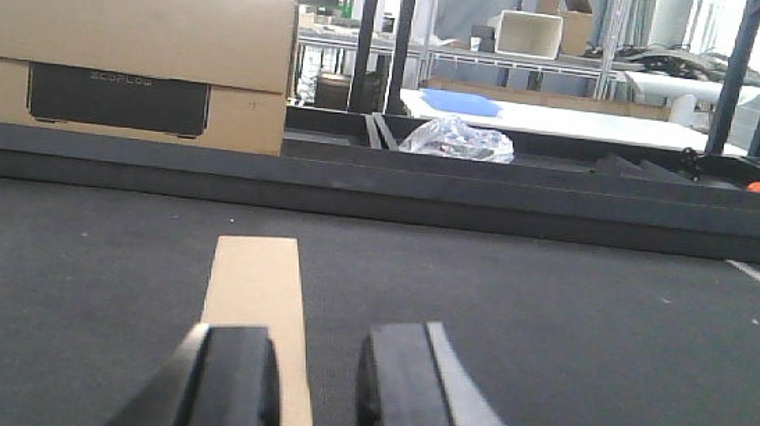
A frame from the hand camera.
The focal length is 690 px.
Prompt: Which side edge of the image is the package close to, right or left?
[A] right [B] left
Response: [B]

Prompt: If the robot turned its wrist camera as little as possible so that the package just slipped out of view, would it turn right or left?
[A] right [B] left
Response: [A]

